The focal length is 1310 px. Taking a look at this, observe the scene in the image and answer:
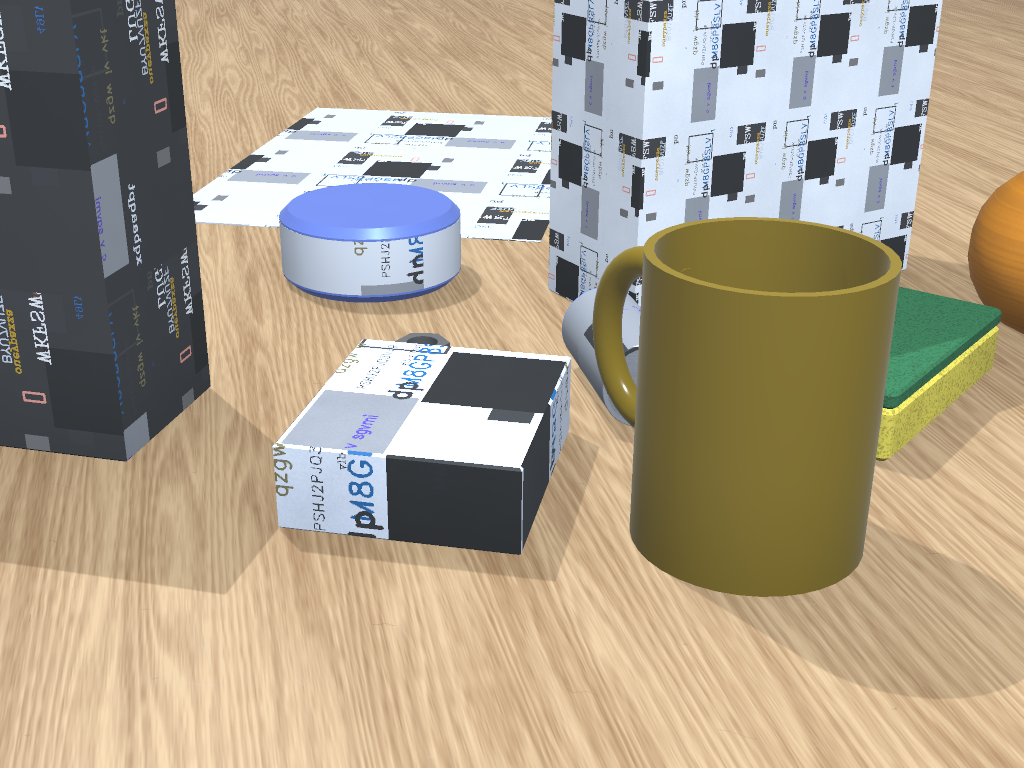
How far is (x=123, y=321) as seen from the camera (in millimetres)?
435

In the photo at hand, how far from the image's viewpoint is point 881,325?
35.3cm

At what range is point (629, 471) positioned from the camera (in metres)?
0.445

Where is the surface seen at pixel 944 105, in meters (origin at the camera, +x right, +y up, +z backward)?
(0.332, 0.214, -1.003)

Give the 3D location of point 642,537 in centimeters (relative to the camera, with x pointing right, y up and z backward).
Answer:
(3.9, -4.6, -39.3)

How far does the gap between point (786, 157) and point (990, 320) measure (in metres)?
0.119

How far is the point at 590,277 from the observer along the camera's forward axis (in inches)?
22.78

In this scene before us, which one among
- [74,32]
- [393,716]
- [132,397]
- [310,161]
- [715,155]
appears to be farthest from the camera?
[310,161]

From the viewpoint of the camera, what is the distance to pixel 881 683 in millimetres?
338

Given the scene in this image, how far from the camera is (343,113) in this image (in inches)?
37.74

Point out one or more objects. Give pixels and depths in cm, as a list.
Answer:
- box (426, 446): 39.5 cm
- can (370, 242): 57.8 cm

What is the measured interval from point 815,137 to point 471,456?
27.1cm

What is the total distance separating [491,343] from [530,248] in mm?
131

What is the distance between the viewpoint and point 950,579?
384mm

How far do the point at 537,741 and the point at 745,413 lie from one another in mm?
104

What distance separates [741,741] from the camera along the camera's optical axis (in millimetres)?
316

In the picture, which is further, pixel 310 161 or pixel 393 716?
pixel 310 161

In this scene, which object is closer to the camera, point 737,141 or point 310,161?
point 737,141
